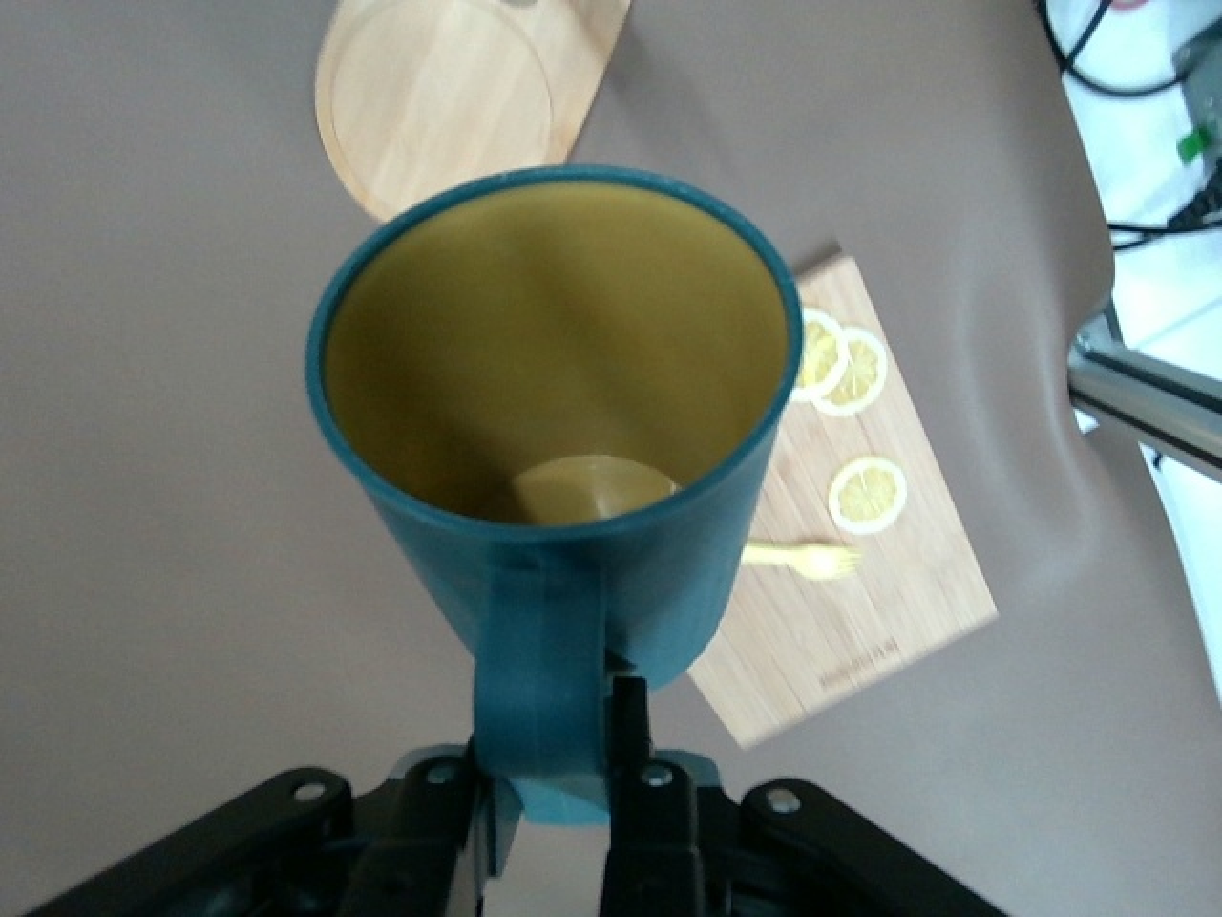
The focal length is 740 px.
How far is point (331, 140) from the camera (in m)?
0.406
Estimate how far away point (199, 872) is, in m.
0.093
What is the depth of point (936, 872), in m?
0.094
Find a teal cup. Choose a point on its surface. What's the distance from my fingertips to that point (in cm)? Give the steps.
Where the fingertips would meet: pixel (570, 746), depth ≈ 16.4 cm
Teal cup: pixel (554, 358), depth ≈ 17.5 cm
Ahead = object depth - fingertip depth = 17.5 - 16.4 = 1.1 cm
Right of the fingertips ≈ -0.4 cm
Down from the fingertips ≈ -8.8 cm
Straight-line distance = √(ahead² + right² + down²) = √(1.1² + (-0.4)² + (-8.8)²) = 8.9 cm
